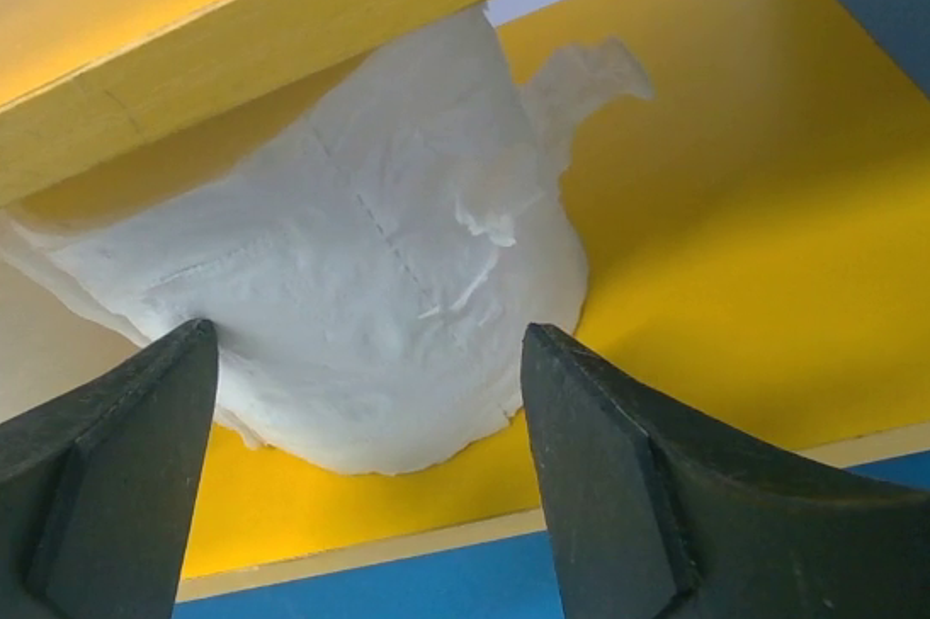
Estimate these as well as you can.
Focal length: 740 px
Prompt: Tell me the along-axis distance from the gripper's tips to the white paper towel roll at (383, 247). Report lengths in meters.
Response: Roughly 0.009 meters ahead of the tips.

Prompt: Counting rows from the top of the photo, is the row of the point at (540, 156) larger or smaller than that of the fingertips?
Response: The row number is smaller for the point at (540, 156).

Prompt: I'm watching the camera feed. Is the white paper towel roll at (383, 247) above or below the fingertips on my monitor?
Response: The white paper towel roll at (383, 247) appears above the fingertips in the picture.

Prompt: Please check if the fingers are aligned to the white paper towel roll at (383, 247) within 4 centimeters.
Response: Yes.

